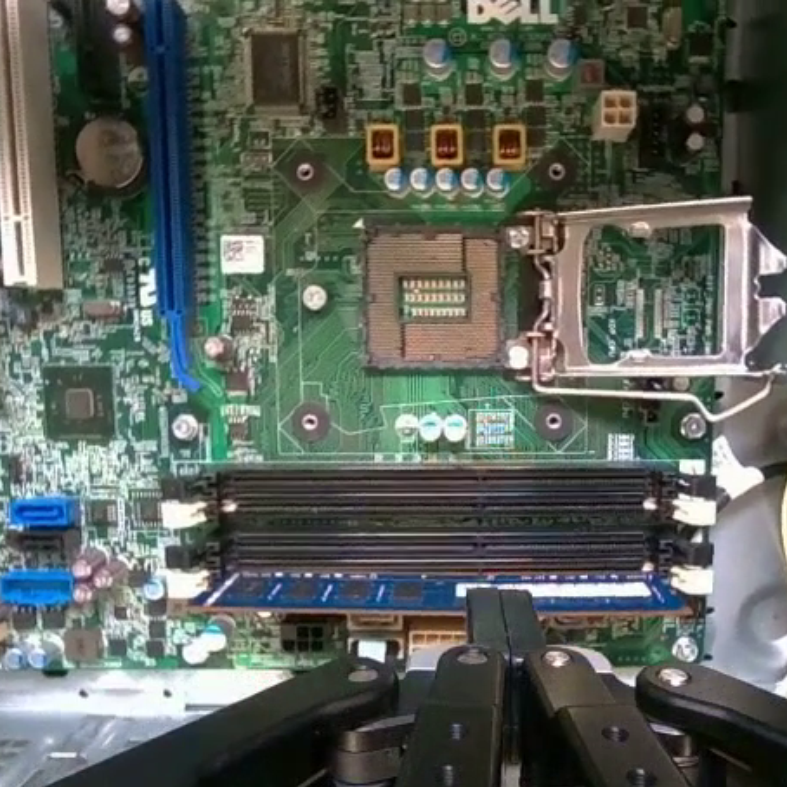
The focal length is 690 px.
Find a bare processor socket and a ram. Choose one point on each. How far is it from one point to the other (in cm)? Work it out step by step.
Bare processor socket: pixel (434, 295), depth ≈ 20.7 cm
Ram: pixel (330, 591), depth ≈ 19.8 cm
Offset in the image plane ≈ 9.2 cm
Depth offset = 20.7 − 19.8 = 0.9 cm
Distance = √(offset in the image plane² + depth offset²) = √(9.2² + 0.9²) = 9.2 cm
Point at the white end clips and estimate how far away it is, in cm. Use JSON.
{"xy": [186, 585], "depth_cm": 20.0}
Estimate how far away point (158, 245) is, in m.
0.198
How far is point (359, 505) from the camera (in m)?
0.210
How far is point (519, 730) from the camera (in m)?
0.119
